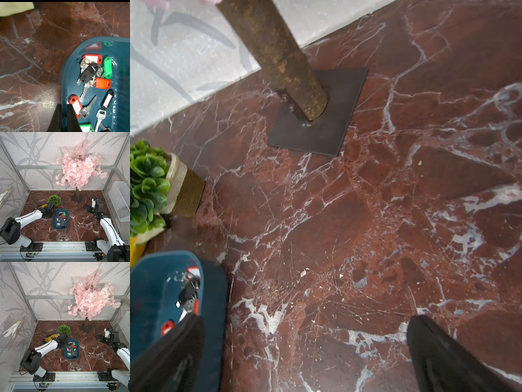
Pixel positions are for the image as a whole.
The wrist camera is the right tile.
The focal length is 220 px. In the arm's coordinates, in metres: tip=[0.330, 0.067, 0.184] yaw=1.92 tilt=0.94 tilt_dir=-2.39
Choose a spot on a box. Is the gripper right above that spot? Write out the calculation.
Box: pixel (147, 292)
Where the gripper would land: (382, 303)
Error right in the image ≈ -0.371 m
Error up in the image ≈ 0.007 m
Image right, in the arm's axes = (cos(yaw), sin(yaw)) = (cos(1.92), sin(1.92)) = (-0.342, 0.940)
Image up, in the arm's axes = (-sin(yaw), cos(yaw)) = (-0.940, -0.342)
Move = error right × image right + error up × image up = -0.371 × (-0.342, 0.940) + 0.007 × (-0.940, -0.342) = (0.120, -0.351) m
Target = tip + move = (0.330, 0.067) + (0.120, -0.351) = (0.450, -0.284) m
Distance to move = √(0.120² + (-0.351)²) = 0.371 m
Lined up (within 0.02 m)? 0.371 ≥ 0.02, so no
